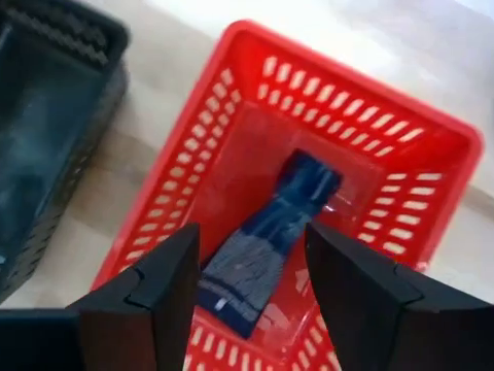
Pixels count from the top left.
If the dark blue flat sachet is your reference, is the red basket at (364, 83) up or down in this image?
up
Does forward motion of 4 inches put the gripper's fingertips on the near side of the point level with the dark blue flat sachet? True or false?
false
Toward the red basket at (364, 83): must the dark blue flat sachet shift left or right in the frame?
right
